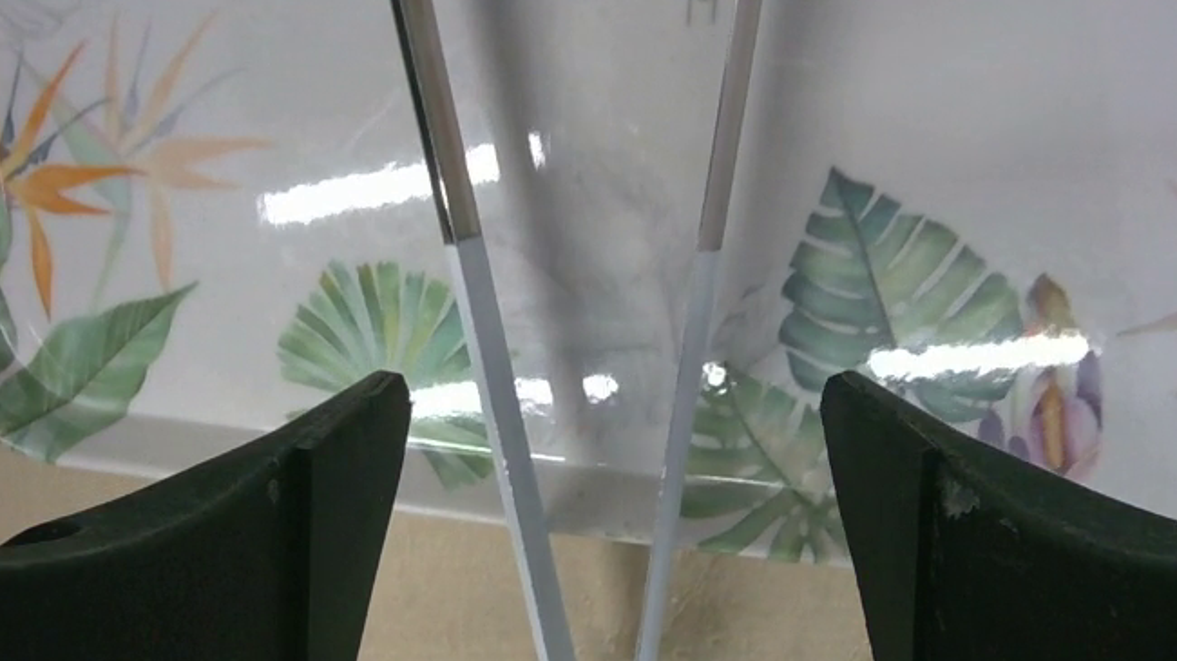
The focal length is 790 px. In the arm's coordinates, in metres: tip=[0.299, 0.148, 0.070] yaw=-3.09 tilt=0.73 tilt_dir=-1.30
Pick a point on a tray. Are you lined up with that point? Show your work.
Tray: at (1052, 214)
Where the gripper would land if lowered vertically: (655, 329)
Error right in the picture ≈ 0.092 m
Error up in the picture ≈ 0.030 m
Picture right, in the arm's axes = (cos(yaw), sin(yaw)) = (cos(-3.09), sin(-3.09)) = (-0.999, -0.052)
Picture up, in the arm's axes = (-sin(yaw), cos(yaw)) = (0.052, -0.999)
Move = error right × picture right + error up × picture up = 0.092 × (-0.999, -0.052) + 0.030 × (0.052, -0.999) = (-0.090, -0.035) m
Target = tip + move = (0.299, 0.148) + (-0.090, -0.035) = (0.209, 0.113) m
Distance to move = √((-0.090)² + (-0.035)²) = 0.097 m
Lined up (within 0.02 m)? 0.097 ≥ 0.02, so no
